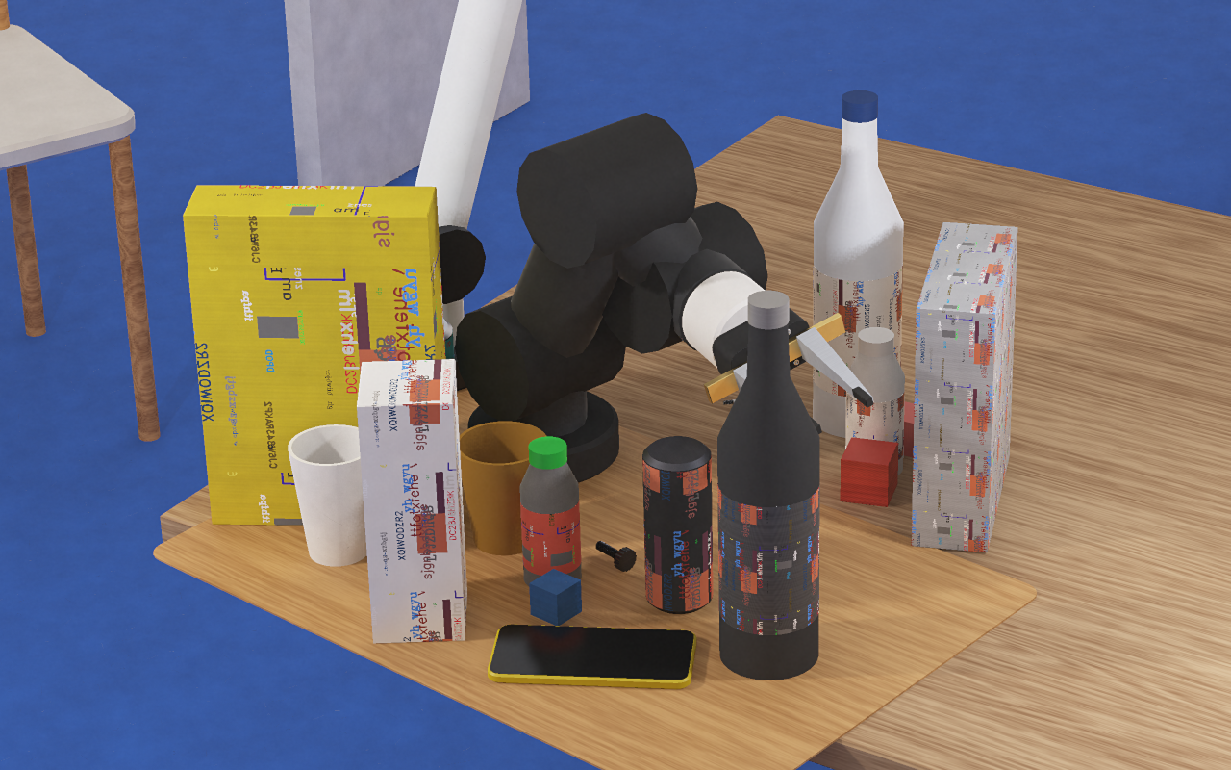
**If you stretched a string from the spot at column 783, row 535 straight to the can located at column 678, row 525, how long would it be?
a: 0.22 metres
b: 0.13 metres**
b

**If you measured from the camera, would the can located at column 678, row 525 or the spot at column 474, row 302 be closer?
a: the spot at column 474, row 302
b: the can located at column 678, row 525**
b

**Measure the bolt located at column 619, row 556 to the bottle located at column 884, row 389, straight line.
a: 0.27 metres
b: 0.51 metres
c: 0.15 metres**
a

